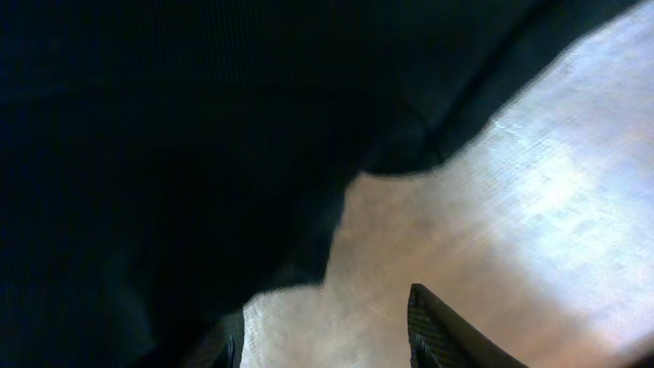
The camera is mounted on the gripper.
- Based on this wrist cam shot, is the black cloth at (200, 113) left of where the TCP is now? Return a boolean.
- True
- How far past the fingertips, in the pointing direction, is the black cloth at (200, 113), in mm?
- 8 millimetres
